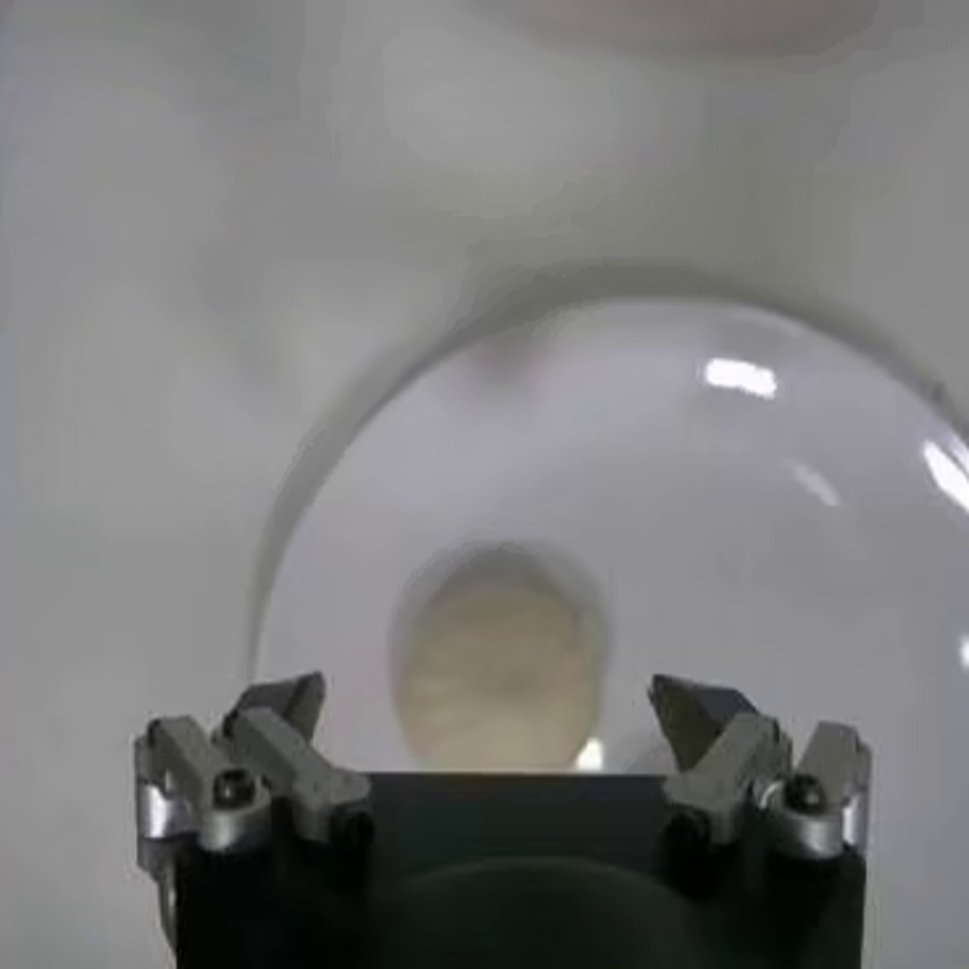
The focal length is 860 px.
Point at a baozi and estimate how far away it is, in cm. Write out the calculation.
Position in the image: (501, 651)
Edge pixels: (398, 675), (599, 675)
Span in pixels = 599 - 398 = 201 px
True span ≈ 8.1 cm
Distance = focal length × true span / span in pixels = 860 × 8.1 / 201 = 34.7 cm
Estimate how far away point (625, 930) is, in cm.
12.2
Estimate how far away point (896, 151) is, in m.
0.37
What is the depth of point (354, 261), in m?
0.36
